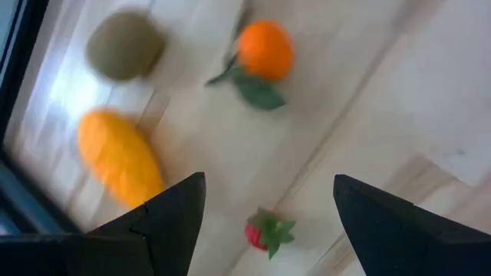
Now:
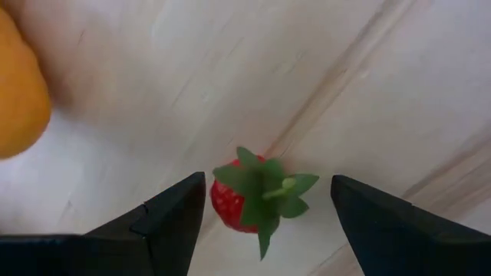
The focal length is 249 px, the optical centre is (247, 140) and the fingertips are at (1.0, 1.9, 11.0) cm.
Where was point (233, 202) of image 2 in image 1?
[256, 234]
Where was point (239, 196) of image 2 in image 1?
[259, 231]
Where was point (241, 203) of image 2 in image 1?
[259, 235]
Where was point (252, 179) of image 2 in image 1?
[264, 224]
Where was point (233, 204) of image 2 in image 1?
[256, 235]
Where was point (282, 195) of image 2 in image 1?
[278, 231]
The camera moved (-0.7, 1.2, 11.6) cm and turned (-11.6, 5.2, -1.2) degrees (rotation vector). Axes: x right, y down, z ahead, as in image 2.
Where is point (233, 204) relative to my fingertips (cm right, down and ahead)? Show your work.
Match in image 1: (256, 235)
Lens distortion: small, but the point shifts too little to triangulate reliably
Estimated depth ~ 9.7 cm
Right of the camera = (x - centre x) * depth / focal length = (233 - 247) * 9.7 / 249 = -0.5 cm
Down from the camera = (y - centre y) * depth / focal length = (204 - 140) * 9.7 / 249 = 2.5 cm
From the fingertips = (right, down, depth) - fingertips = (-0.5, 2.5, 9.7) - (1.0, 1.9, 11.0) = (-1.5, 0.6, -1.3) cm
Would closing now pinch that exact spot? yes
